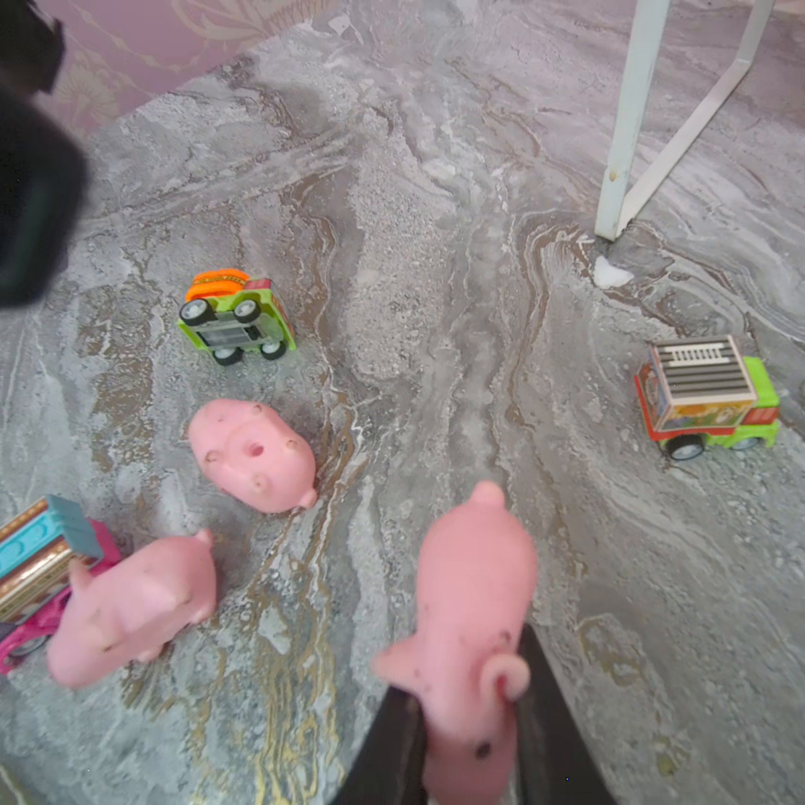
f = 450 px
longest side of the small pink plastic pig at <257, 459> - 52 millimetres
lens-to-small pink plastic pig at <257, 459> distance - 163 millimetres
